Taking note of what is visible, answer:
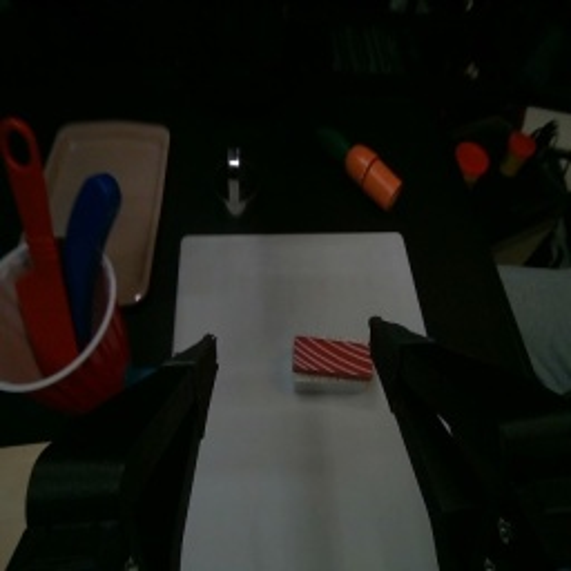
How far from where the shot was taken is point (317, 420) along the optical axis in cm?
35.0

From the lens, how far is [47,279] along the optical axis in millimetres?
272

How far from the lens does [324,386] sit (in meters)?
0.353

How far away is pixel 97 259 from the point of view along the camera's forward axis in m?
0.268

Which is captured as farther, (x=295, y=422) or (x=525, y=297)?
(x=525, y=297)

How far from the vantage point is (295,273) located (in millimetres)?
416

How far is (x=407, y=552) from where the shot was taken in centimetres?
30.9

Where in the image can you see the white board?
(268, 469)

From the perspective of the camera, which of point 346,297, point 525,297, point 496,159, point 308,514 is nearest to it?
point 308,514

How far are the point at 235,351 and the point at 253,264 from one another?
3.35 inches

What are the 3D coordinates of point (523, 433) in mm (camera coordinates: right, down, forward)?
(50, 23, 73)

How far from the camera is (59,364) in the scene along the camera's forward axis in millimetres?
281

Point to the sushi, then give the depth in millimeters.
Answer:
(337,360), 336 millimeters

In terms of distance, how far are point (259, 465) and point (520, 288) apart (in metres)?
0.454

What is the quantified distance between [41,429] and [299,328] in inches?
10.35

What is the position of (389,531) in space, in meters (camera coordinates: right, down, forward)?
(0.093, 0.166, 0.314)

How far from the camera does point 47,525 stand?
2.68 inches

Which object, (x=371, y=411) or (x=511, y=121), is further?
(x=511, y=121)

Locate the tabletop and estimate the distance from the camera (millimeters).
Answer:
(480, 335), 401 millimeters

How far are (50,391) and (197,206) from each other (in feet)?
0.808
